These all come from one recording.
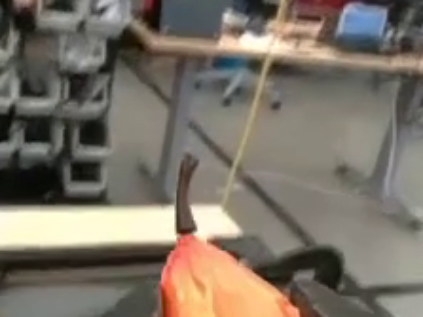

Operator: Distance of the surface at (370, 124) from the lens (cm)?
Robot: The depth is 444cm.
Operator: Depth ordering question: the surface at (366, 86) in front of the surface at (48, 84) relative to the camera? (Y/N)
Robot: N
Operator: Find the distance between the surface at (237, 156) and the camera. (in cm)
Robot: 316cm from the camera.
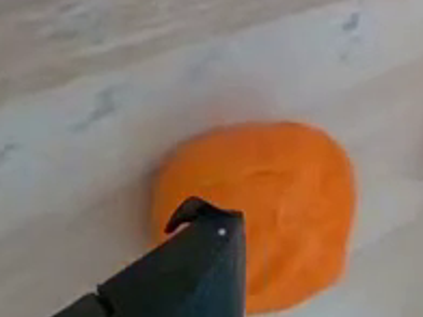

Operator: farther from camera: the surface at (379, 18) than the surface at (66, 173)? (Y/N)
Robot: Y
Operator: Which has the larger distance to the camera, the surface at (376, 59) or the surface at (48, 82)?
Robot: The surface at (376, 59) is further away.
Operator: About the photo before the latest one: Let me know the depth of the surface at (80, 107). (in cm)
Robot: I'd say 214cm.
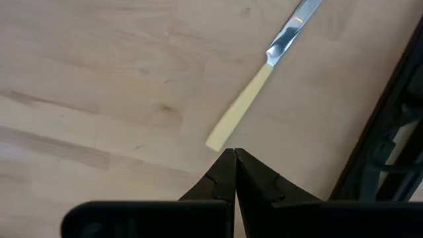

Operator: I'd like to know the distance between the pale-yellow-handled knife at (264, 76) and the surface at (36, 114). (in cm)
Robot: Somewhere around 28cm.
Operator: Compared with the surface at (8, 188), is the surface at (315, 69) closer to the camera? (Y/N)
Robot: Y
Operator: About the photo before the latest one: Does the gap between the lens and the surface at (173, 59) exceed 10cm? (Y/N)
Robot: Y
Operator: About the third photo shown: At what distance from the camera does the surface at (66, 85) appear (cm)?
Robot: Maybe 25cm.
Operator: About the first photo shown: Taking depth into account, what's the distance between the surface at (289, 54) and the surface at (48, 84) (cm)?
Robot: It's about 87cm.
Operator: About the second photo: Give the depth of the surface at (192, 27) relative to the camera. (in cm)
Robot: Roughly 15cm.
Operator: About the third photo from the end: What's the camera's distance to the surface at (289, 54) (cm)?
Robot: It's roughly 228cm from the lens.
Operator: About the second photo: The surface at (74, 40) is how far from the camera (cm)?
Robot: Approximately 13cm.
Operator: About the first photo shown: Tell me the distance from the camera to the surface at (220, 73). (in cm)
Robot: The depth is 445cm.
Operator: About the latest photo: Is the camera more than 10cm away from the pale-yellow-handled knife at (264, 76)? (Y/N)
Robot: Y
